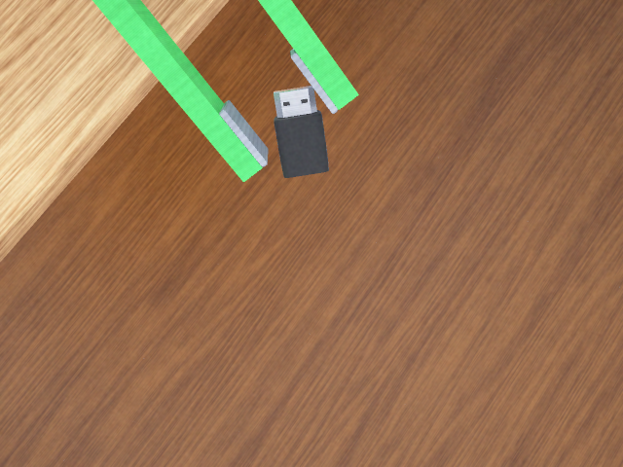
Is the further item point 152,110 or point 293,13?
point 152,110

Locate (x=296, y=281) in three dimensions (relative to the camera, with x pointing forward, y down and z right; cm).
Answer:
(117.4, 9.1, -2.8)

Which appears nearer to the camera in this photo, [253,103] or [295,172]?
[295,172]

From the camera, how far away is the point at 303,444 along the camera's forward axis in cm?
111.7

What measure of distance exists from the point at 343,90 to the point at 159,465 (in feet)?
3.404

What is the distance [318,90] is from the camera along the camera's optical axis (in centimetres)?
20.4

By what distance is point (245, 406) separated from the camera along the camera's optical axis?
44.24 inches

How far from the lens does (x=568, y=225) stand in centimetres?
123.1

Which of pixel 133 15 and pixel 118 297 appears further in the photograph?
pixel 118 297

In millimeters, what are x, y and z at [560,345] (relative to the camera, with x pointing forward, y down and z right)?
(1182, 213, 472)

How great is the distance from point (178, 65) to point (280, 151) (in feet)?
0.145

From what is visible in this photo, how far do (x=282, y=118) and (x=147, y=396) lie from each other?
39.41 inches

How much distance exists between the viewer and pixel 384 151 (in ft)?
4.059

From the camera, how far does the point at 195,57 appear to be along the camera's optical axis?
125.1 cm

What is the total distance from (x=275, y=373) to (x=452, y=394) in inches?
12.91

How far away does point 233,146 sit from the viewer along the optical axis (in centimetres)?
20.9

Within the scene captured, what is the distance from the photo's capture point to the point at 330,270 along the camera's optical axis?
1.183 meters

